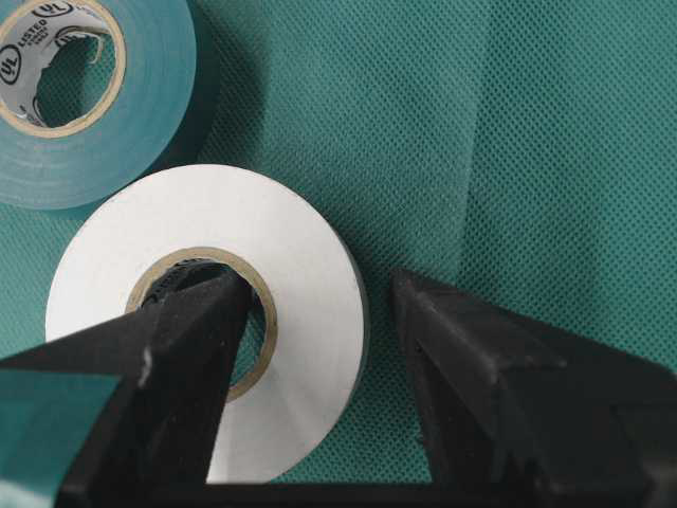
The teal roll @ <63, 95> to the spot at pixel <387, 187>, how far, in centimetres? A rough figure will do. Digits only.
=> 9
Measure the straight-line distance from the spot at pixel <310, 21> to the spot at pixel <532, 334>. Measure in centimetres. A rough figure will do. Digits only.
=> 11
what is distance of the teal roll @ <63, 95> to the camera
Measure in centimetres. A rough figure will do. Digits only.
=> 19
